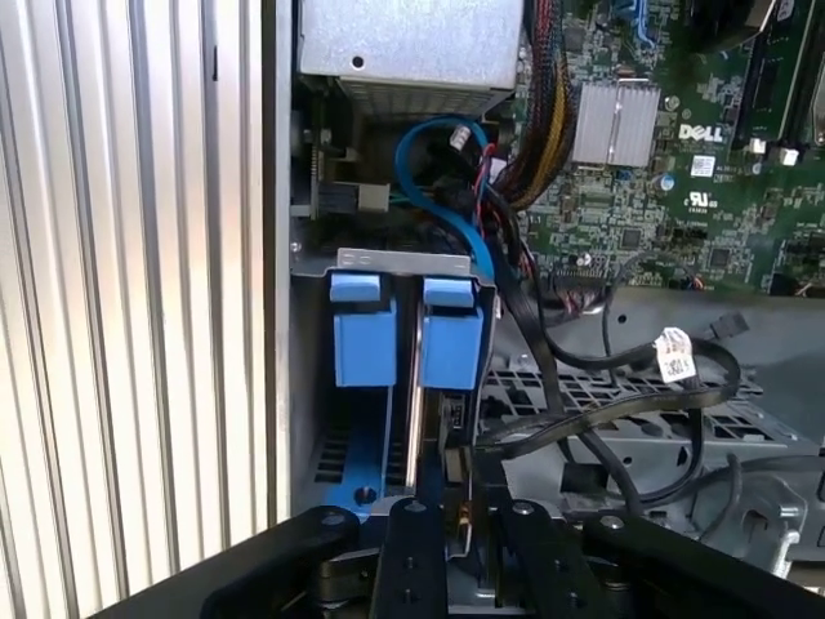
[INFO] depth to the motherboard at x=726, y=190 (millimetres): 299
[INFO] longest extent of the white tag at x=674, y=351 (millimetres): 21
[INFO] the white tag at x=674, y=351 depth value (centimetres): 20
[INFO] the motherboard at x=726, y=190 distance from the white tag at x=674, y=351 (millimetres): 155
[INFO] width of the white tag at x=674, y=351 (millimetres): 13
